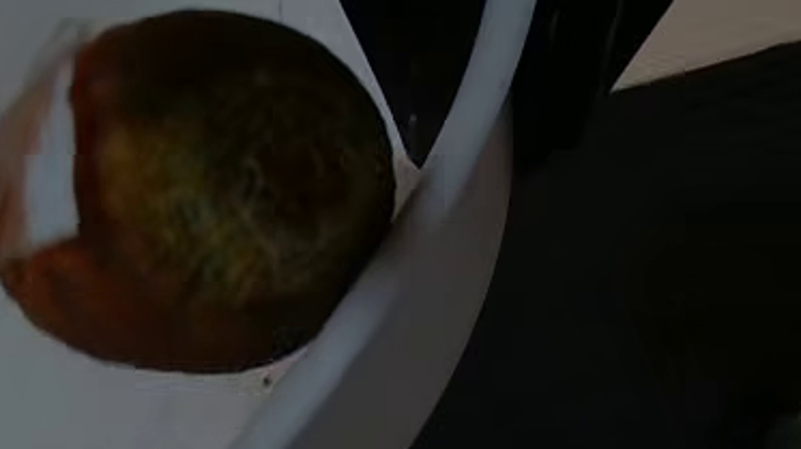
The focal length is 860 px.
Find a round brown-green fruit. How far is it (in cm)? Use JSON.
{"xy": [230, 177], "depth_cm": 6.5}
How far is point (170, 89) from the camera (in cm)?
6.6
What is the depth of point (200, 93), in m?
0.067
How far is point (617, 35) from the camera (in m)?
0.076
